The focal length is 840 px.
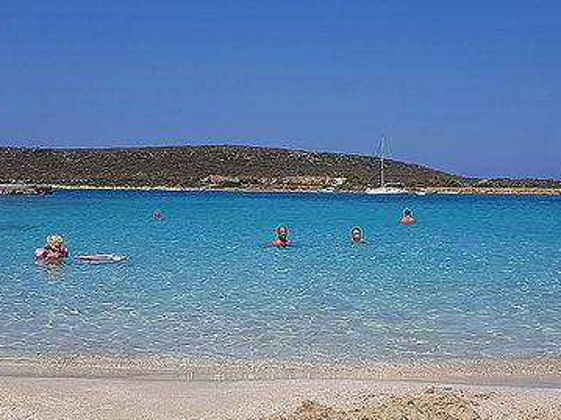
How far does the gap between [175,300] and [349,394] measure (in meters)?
6.00

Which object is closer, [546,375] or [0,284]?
[546,375]

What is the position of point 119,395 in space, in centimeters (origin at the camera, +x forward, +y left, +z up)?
(630, 119, -138)

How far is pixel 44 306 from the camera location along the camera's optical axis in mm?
11242

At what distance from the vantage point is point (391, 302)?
468 inches

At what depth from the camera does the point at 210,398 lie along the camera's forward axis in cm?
620

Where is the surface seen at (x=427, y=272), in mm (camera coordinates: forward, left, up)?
(15940, -2805, -1194)

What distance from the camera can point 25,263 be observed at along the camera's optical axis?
17259 mm

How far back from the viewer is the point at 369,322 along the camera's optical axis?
401 inches

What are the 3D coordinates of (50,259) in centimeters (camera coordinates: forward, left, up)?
(1679, 452, -99)

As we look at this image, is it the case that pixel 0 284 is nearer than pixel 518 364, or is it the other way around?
pixel 518 364

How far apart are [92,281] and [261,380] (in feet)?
24.7

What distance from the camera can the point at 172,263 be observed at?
57.7ft

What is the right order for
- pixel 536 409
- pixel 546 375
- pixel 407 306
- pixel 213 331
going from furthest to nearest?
pixel 407 306 → pixel 213 331 → pixel 546 375 → pixel 536 409

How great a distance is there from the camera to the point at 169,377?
724 centimetres

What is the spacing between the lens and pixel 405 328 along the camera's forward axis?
32.0 ft

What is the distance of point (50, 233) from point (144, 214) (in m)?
16.6

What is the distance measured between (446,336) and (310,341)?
1.55 m

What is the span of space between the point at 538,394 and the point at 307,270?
9853 mm

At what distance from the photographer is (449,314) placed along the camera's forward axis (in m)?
10.8

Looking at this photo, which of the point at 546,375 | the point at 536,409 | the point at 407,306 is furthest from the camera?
the point at 407,306

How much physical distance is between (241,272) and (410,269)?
134 inches

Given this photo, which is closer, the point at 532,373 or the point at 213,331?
the point at 532,373
